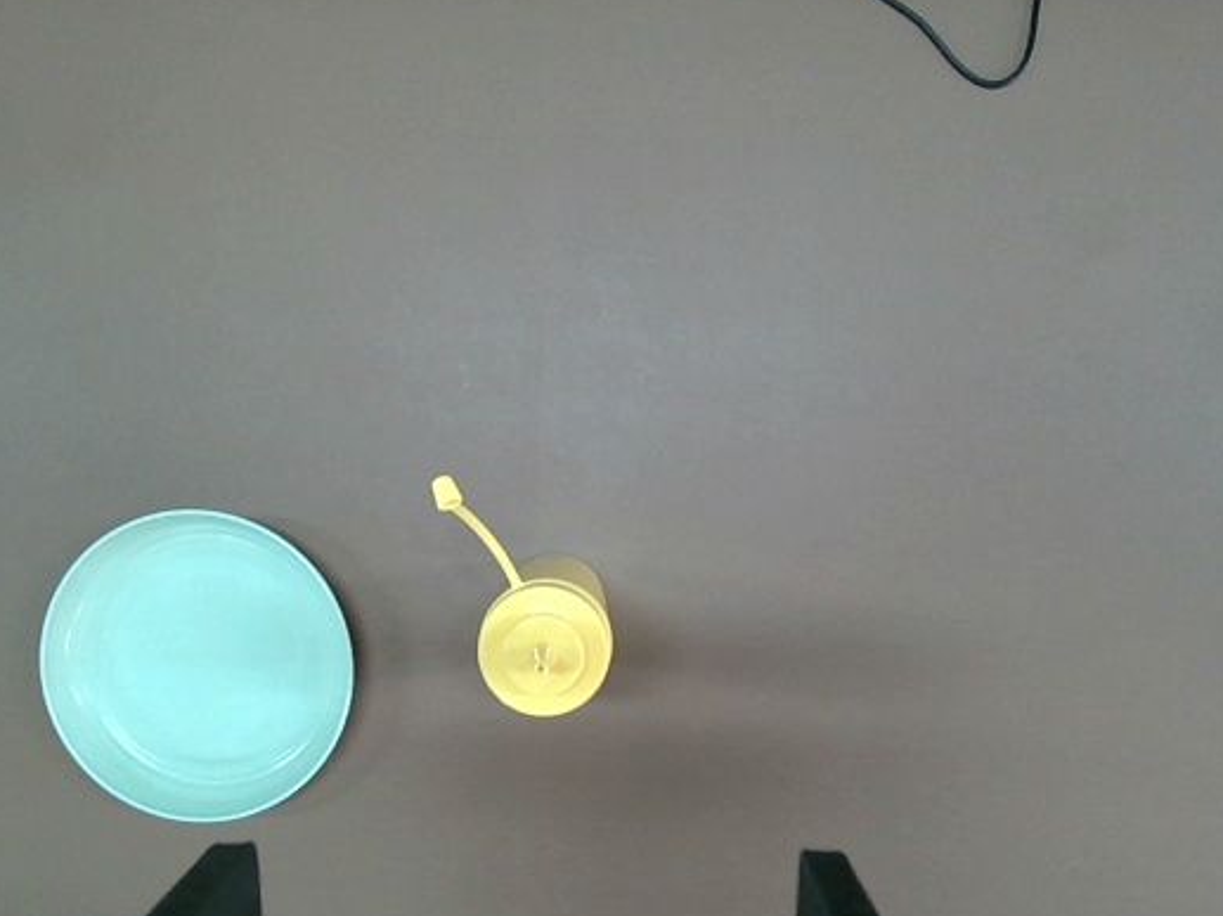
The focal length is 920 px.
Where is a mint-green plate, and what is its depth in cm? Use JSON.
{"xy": [195, 642], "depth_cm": 58.3}
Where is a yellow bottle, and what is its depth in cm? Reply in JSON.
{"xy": [547, 630], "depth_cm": 41.5}
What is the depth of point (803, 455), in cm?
57.5
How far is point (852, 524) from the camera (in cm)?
57.7
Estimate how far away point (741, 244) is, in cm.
56.6
